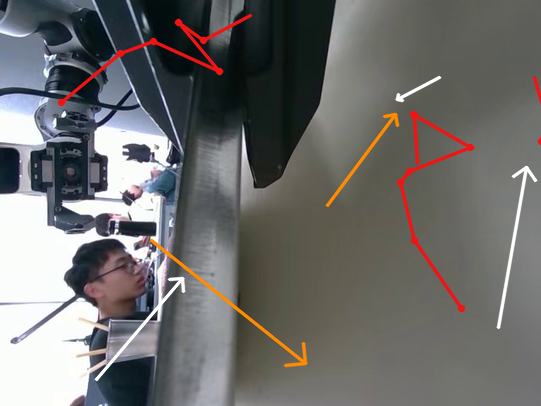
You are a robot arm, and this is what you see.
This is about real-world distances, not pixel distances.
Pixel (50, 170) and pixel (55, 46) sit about 190 mm from each other.
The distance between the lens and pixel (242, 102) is 64 mm.
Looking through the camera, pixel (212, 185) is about 58 mm away.
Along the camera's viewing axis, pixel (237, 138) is 61 mm out.
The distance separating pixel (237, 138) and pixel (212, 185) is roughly 10 mm.
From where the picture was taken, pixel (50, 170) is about 309 mm away.
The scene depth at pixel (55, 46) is 398 mm.
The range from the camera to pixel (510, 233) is 60 mm.
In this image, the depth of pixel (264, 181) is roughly 87 mm.
